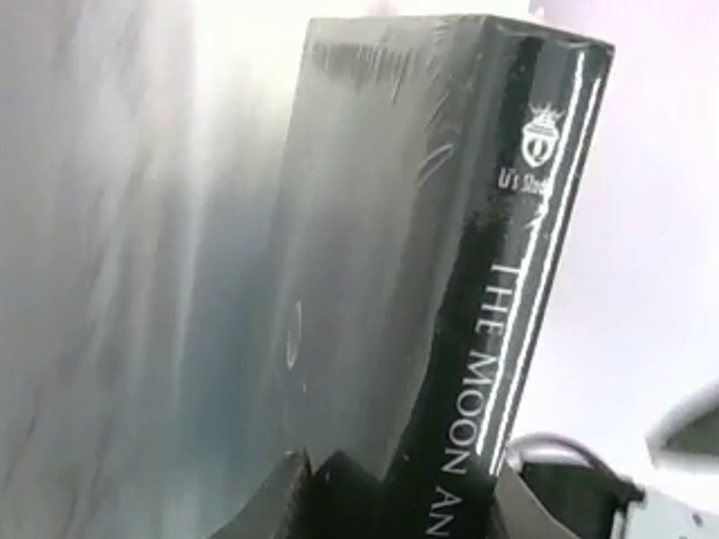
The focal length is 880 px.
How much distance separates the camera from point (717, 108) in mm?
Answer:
768 mm.
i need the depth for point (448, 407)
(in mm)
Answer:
110 mm.
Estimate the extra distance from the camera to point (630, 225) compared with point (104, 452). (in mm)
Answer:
554 mm.
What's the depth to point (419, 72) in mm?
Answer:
130 mm.
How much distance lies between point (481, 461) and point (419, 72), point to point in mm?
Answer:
56 mm.
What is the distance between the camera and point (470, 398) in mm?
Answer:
110 mm.
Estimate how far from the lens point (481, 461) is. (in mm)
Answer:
112 mm.
